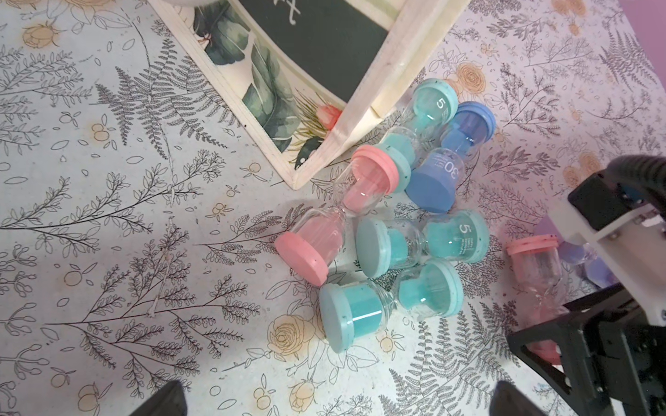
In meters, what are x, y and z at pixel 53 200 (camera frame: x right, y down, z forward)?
(-0.182, -0.005, 0.209)

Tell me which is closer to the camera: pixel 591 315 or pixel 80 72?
pixel 591 315

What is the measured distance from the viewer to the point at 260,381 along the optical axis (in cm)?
20.9

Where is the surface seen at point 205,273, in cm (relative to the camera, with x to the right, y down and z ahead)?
(-8.9, 4.3, 22.0)

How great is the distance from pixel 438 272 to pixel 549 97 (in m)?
0.300

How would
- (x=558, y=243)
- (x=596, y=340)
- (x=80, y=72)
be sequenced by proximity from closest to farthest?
(x=596, y=340) → (x=80, y=72) → (x=558, y=243)

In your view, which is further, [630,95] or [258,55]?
[630,95]

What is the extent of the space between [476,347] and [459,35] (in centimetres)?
32.0

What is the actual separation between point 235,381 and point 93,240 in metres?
0.127

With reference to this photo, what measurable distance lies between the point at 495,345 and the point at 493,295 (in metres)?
0.040

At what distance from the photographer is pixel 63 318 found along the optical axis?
0.629 feet

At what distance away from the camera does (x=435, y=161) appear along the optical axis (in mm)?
256

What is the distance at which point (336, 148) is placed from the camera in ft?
0.795

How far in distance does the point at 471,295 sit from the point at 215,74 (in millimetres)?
282

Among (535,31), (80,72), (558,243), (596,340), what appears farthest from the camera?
(535,31)

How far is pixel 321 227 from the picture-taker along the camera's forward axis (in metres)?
0.218

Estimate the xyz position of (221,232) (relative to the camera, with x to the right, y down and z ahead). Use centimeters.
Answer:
(-8.2, 1.7, 23.0)

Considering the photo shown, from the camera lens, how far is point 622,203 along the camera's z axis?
0.557ft

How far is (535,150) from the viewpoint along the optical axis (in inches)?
13.72

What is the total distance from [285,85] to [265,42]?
3.0cm

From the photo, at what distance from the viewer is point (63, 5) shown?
9.72 inches

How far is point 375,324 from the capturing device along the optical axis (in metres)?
0.211
